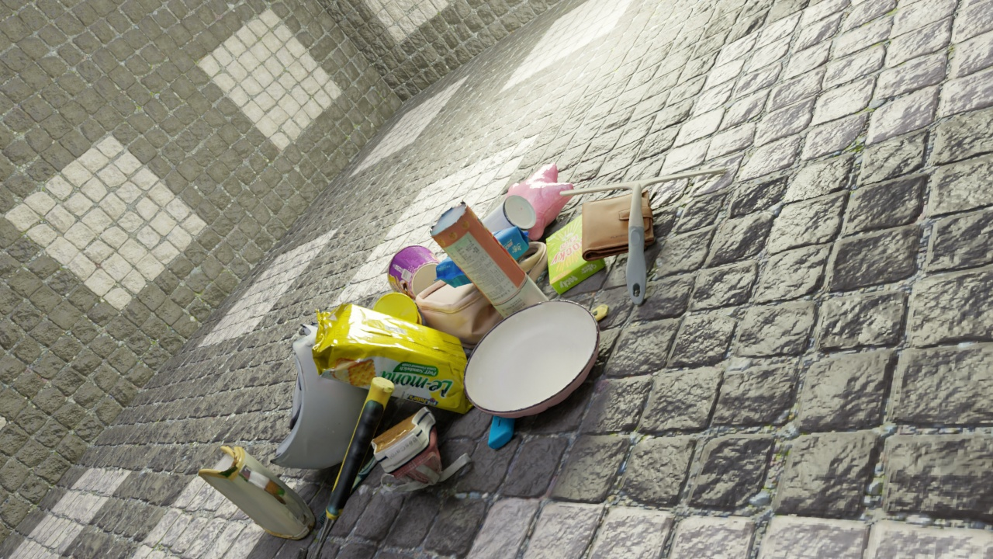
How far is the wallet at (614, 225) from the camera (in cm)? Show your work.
Edges: (581, 235), (653, 221)
Physical size ~ 10.9 cm
Apparent size = sqrt((653 - 581)**2 + (235 - 221)**2) = 73 px
Focal length ~ 710 px
Depth = focal length * physical size / apparent size = 710 * 10.9 / 73 = 106.0 cm
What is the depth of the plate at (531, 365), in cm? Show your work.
Edges: (469, 357), (597, 357)
Physical size ~ 16.5 cm
Apparent size = 597 - 469 = 128 px
Depth = focal length * physical size / apparent size = 710 * 16.5 / 128 = 91.5 cm
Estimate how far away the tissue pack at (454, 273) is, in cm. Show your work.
Edges: (436, 278), (526, 234)
Physical size ~ 15.8 cm
Apparent size = sqrt((526 - 436)**2 + (278 - 234)**2) = 100 px
Depth = focal length * physical size / apparent size = 710 * 15.8 / 100 = 112.2 cm
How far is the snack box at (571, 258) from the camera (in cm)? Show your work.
Edges: (553, 289), (603, 259)
Physical size ~ 9.1 cm
Apparent size = sqrt((603 - 553)**2 + (289 - 259)**2) = 58 px
Depth = focal length * physical size / apparent size = 710 * 9.1 / 58 = 111.4 cm
